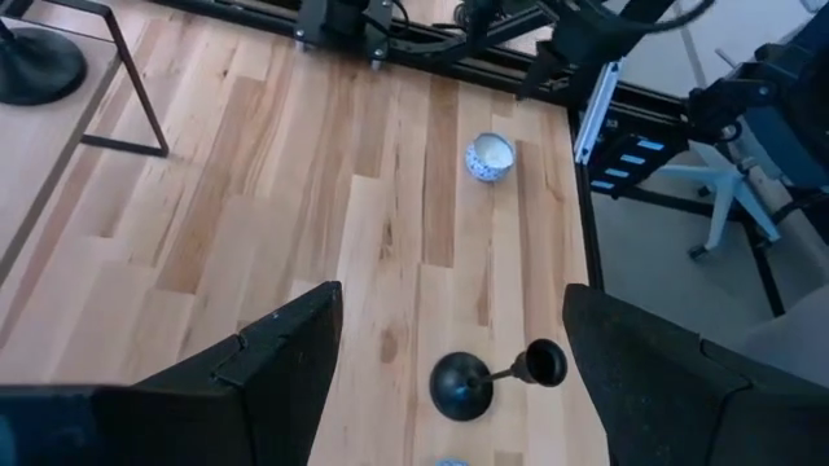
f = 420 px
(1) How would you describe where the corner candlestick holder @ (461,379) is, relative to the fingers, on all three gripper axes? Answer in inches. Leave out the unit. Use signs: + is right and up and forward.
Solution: 1.3, -8.9, 10.0
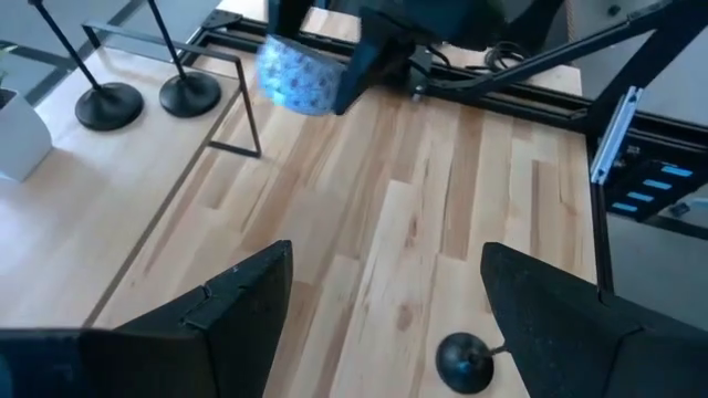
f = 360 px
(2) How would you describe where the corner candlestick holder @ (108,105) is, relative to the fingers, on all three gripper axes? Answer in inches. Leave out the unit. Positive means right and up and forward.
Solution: -11.1, 0.9, 12.0
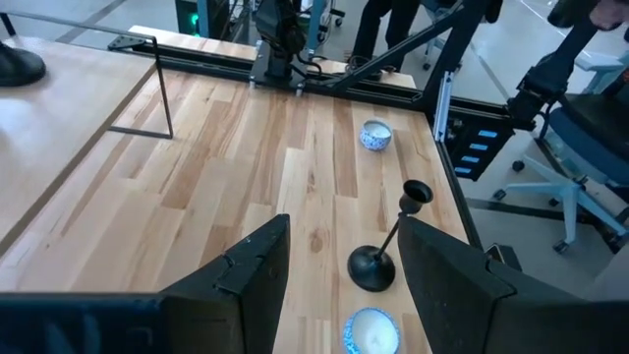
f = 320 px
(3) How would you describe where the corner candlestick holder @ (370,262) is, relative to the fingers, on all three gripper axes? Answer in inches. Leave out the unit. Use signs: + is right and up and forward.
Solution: 2.5, -7.9, 11.0
